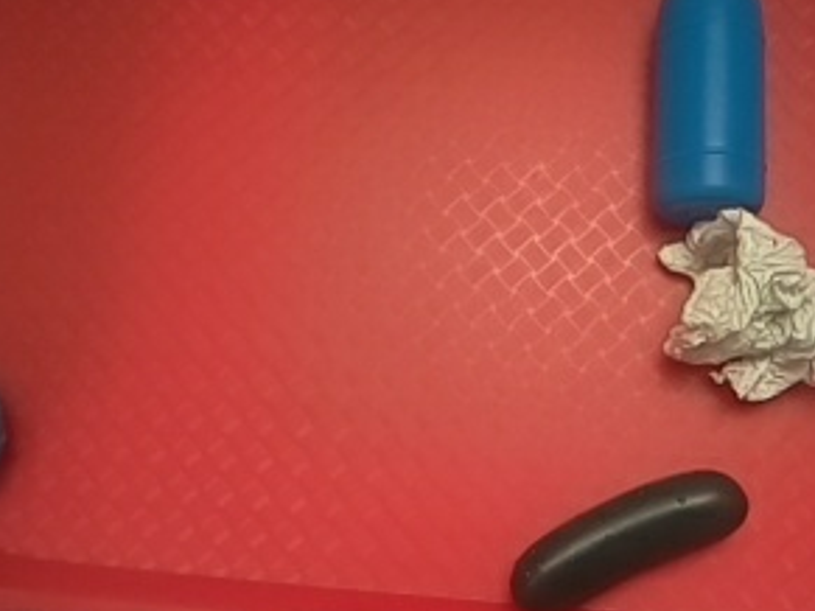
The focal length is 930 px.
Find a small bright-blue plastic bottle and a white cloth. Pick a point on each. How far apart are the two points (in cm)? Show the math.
Small bright-blue plastic bottle: at (709, 40), depth ≈ 28.6 cm
White cloth: at (765, 315), depth ≈ 28.1 cm
Gap across the image ≈ 8.8 cm
Depth gap = 28.6 - 28.1 = 0.5 cm
Distance = √(gap across the image² + depth gap²) = √(8.8² + 0.5²) = 8.8 cm
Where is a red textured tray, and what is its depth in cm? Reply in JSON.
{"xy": [267, 194], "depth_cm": 30.5}
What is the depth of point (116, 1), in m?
0.31
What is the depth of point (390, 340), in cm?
30.0
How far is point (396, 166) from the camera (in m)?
0.31
